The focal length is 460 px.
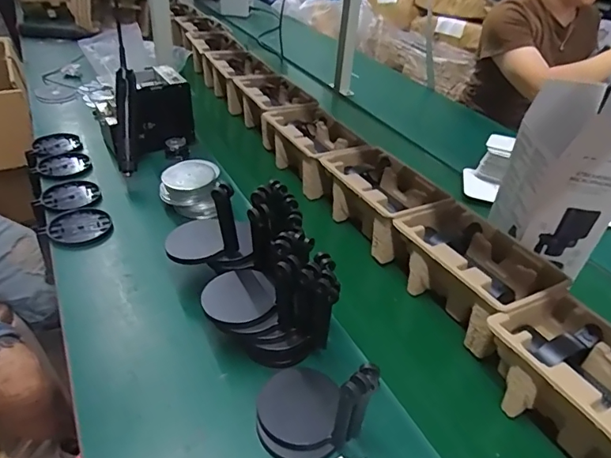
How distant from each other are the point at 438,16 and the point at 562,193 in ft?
6.01

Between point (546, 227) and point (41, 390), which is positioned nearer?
point (546, 227)

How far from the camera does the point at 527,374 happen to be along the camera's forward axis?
52.4cm

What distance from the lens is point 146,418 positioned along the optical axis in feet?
1.76

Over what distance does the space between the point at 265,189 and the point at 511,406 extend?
415 millimetres

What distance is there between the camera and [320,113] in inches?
42.31

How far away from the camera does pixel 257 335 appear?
573mm

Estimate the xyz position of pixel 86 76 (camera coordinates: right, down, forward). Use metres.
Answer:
(-0.668, -0.464, 1.403)

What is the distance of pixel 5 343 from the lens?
83.3 centimetres

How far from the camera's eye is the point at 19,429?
861 millimetres

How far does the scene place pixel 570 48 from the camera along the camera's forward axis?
141.0cm

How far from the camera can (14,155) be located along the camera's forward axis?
118.4 centimetres

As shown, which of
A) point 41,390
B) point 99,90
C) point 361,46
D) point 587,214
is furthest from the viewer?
point 361,46

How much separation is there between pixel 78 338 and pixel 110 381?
9.4 cm

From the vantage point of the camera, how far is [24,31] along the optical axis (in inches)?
66.97

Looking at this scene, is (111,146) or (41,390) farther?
(111,146)

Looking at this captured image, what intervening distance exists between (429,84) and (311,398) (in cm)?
143.7

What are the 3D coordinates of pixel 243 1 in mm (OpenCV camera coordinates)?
(-311, -1138, 2289)

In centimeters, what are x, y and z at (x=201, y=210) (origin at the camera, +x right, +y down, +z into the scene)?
(-19.0, -3.4, 84.4)

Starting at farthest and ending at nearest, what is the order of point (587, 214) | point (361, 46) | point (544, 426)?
point (361, 46)
point (587, 214)
point (544, 426)

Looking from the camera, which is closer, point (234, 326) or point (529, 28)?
point (234, 326)

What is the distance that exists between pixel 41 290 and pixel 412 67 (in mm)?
2065

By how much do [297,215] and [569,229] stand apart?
422 mm
